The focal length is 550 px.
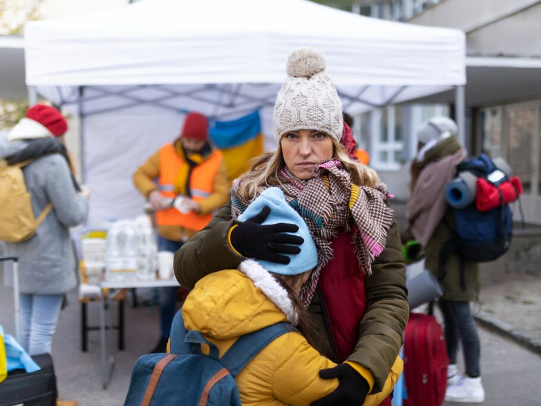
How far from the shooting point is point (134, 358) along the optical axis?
4.51m

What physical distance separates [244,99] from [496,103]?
24.2ft

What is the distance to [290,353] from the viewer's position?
1.34 meters

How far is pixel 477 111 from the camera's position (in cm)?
1231

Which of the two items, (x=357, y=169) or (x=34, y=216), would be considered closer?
(x=357, y=169)

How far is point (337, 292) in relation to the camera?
1558 mm

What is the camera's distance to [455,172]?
368 cm

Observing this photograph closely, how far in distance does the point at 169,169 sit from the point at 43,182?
175 centimetres

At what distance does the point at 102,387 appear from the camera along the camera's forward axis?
13.0 feet

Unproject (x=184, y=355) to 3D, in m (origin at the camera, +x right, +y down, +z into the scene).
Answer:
(-0.22, 0.39, 1.41)

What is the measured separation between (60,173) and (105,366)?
1.51 meters

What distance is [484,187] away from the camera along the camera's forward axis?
11.3 ft

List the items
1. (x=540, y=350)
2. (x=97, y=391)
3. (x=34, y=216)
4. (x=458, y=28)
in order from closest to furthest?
1. (x=34, y=216)
2. (x=97, y=391)
3. (x=540, y=350)
4. (x=458, y=28)

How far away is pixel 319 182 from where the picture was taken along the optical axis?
5.18 feet

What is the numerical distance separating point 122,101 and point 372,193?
16.3 feet

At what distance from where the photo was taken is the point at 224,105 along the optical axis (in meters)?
6.36

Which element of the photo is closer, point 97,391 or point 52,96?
point 97,391

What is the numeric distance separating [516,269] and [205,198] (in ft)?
16.3

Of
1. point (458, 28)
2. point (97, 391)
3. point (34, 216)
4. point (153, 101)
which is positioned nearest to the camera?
point (34, 216)

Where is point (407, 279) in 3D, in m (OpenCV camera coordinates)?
(0.98, 0.55, 3.91)

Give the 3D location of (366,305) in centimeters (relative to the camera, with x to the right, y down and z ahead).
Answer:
(29, 30, 163)

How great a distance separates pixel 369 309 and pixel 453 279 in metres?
2.24

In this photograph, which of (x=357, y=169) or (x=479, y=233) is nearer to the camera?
(x=357, y=169)
